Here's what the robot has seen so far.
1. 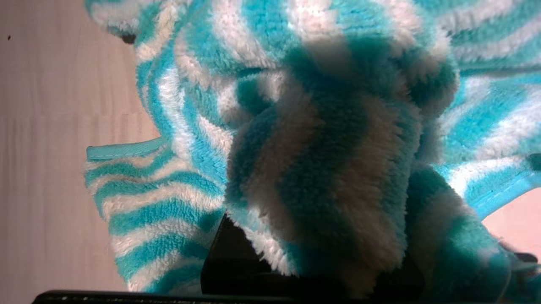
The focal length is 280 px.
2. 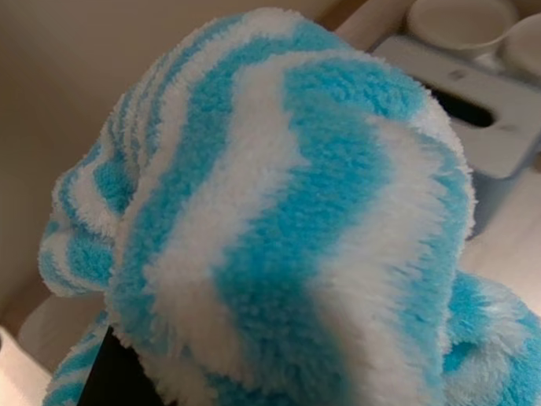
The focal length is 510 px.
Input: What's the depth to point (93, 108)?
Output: ~0.255 m
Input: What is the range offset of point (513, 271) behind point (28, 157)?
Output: ~0.219 m
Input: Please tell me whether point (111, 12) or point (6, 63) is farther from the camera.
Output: point (111, 12)
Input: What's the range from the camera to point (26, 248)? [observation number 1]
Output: ~0.172 m
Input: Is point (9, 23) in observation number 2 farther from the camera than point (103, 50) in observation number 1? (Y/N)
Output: Y
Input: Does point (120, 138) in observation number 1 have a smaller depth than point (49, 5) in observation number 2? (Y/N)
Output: Y
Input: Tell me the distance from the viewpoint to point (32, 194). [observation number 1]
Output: ~0.168 m
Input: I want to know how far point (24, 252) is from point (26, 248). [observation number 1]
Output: ~0.003 m
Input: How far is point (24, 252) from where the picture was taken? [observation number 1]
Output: ~0.173 m
